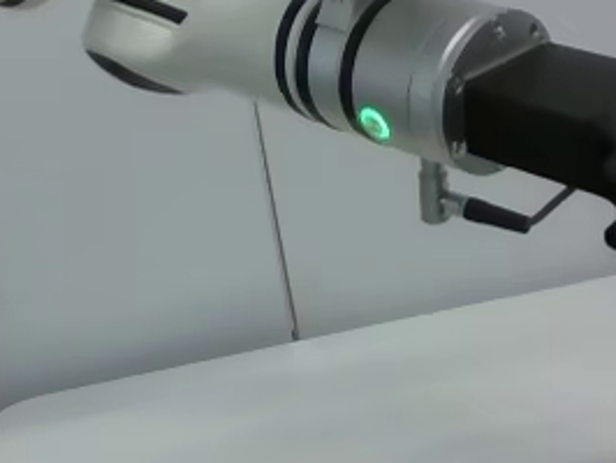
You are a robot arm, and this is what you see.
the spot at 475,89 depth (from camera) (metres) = 0.47
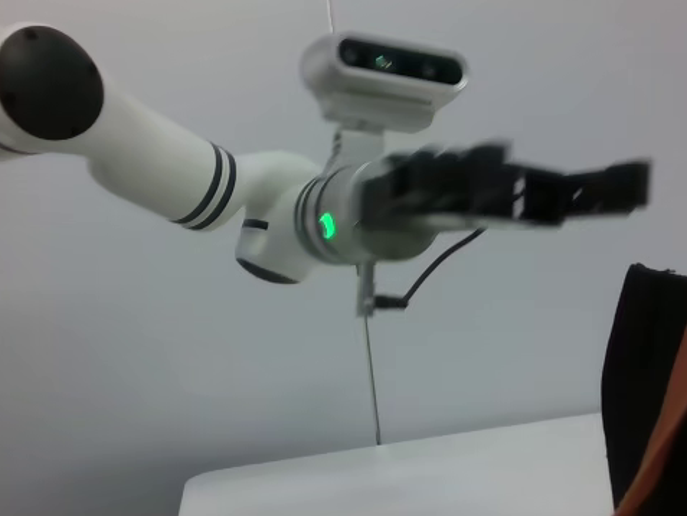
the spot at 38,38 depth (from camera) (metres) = 0.46
